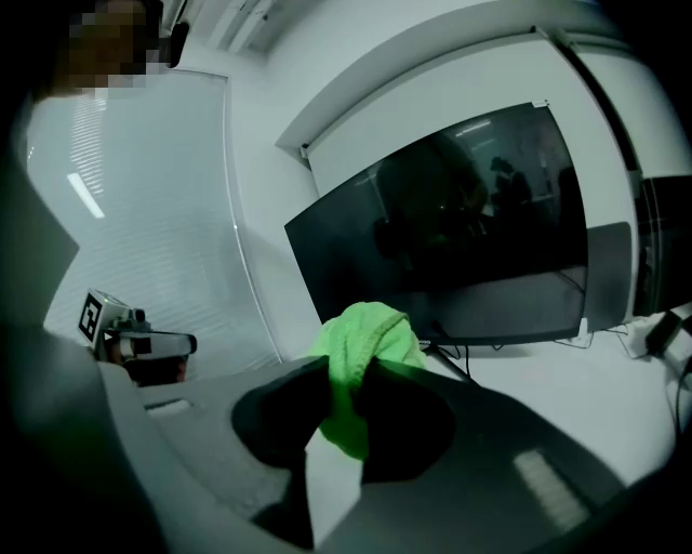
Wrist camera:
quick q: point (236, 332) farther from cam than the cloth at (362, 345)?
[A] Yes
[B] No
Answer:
A
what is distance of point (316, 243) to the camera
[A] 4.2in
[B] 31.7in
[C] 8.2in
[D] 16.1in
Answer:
D
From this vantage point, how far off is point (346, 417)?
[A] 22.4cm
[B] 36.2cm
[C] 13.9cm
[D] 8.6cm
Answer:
D
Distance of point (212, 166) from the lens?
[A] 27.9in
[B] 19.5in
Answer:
B
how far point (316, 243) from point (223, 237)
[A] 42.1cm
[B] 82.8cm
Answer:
A
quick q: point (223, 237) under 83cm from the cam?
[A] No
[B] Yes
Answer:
B
